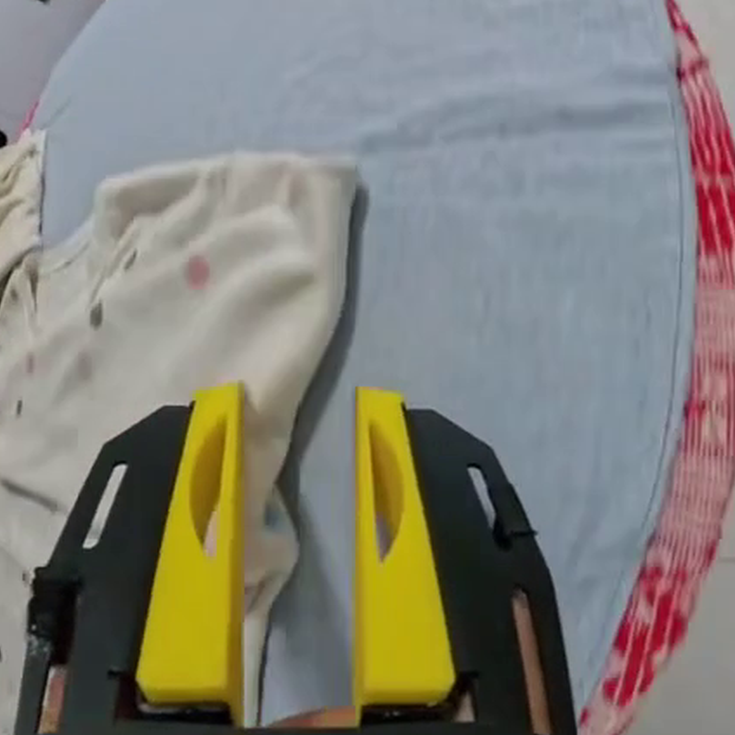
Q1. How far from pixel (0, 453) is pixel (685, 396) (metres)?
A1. 0.521 metres.

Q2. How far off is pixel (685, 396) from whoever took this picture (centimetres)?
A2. 14.1 centimetres.

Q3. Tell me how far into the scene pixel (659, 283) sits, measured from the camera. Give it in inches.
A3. 6.0 inches.

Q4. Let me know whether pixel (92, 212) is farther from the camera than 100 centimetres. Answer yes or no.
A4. No.

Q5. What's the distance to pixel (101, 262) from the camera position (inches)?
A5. 13.9 inches.

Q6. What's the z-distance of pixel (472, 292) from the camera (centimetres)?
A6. 19.0 centimetres.

